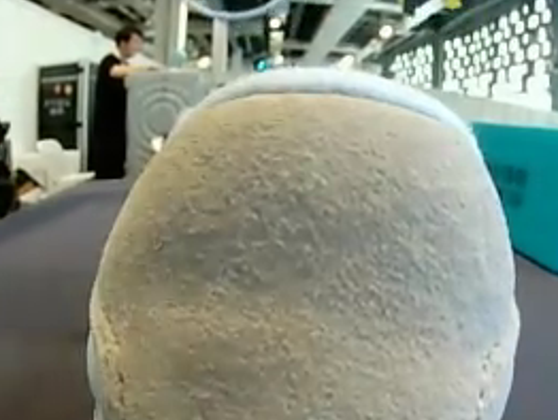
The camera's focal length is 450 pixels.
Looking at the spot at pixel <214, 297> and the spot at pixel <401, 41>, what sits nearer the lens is the spot at pixel <214, 297>.
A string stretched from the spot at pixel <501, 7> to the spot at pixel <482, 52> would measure 0.86 meters.
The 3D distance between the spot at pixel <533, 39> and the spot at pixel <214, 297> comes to 7.22 meters.
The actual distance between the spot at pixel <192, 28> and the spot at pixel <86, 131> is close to 2.83 meters.
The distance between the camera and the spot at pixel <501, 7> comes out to 6.05 meters.
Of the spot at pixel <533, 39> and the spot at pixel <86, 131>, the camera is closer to the spot at pixel <86, 131>.
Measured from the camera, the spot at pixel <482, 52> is 6.43 meters away.
